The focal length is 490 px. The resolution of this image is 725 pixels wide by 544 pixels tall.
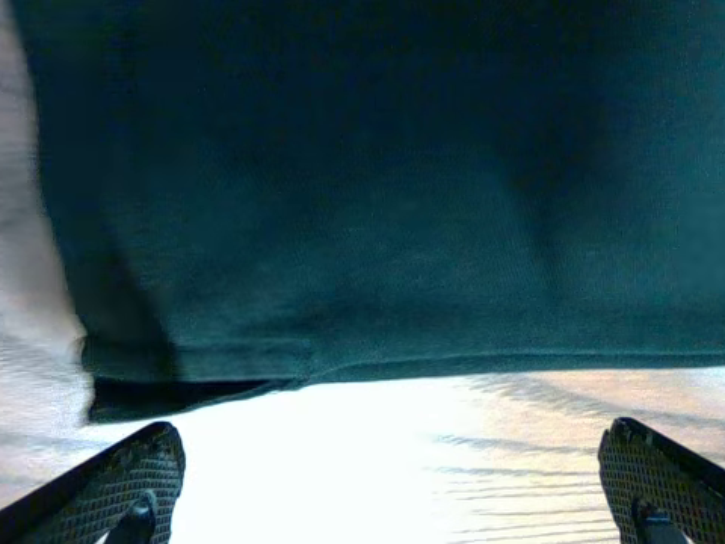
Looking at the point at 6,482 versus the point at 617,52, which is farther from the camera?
the point at 6,482

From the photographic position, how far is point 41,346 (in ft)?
0.354

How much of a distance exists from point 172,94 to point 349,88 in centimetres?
3.2

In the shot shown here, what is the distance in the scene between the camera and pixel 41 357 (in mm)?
109

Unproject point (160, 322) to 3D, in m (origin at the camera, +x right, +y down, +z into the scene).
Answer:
(-0.043, 0.011, 0.107)

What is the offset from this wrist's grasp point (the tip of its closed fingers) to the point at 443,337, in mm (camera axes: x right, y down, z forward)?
(15, -18, 24)

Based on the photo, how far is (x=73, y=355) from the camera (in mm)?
110

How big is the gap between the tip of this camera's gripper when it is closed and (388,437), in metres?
0.041

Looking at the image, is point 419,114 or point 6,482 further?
point 6,482

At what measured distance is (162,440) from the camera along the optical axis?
0.091m

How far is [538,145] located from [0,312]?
0.385 feet

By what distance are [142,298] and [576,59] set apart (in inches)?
4.06

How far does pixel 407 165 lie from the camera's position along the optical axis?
0.335 feet

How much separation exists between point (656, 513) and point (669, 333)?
0.071 meters

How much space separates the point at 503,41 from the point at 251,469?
0.390 feet

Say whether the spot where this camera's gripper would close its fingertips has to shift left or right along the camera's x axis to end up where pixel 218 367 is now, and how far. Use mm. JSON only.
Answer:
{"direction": "left", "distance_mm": 37}

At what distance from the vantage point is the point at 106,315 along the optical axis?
0.105m

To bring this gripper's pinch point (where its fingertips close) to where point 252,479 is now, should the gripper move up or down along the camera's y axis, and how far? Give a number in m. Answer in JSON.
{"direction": "down", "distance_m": 0.022}

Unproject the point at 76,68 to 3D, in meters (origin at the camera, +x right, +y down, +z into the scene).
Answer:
(-0.049, -0.035, 0.088)

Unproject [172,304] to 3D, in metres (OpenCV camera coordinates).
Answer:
(-0.040, 0.007, 0.106)

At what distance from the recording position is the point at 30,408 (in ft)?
0.373

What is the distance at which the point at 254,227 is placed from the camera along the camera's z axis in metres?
0.103

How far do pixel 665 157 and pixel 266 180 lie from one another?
9.1 cm

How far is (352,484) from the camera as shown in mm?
139
